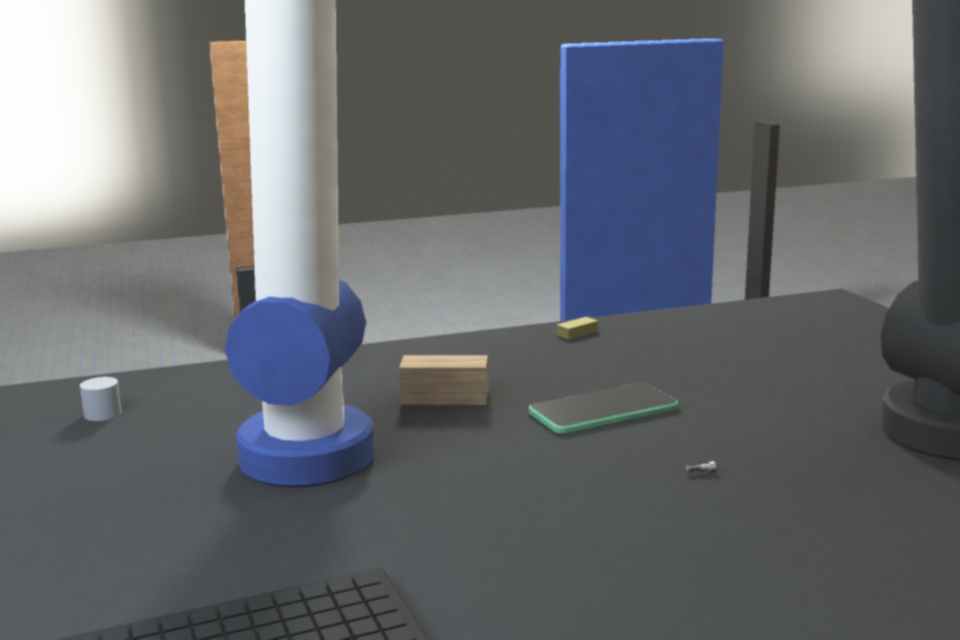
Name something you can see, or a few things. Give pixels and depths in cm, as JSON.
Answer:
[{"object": "phone", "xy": [602, 408], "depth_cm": 108.4}]

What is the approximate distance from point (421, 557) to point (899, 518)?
387 millimetres

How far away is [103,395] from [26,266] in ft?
13.578

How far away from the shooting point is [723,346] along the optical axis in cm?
128.7

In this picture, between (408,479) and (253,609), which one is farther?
(408,479)

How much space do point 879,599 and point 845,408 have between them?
14.40 inches

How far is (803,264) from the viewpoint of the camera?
462.9 cm

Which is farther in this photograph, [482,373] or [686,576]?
[482,373]

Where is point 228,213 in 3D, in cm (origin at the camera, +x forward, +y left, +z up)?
(343.0, 80.4, 34.0)

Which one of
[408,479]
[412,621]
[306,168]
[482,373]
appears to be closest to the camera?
[412,621]

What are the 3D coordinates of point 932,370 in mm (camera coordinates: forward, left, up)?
(977, -412, -46)

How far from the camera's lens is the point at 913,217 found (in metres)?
5.496

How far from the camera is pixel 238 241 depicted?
3.465 m

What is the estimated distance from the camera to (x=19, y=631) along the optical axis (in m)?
0.738

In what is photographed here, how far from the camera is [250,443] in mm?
951

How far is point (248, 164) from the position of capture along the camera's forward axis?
340.7 cm

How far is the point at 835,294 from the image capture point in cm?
149.0

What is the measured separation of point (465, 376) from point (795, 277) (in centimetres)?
357.4
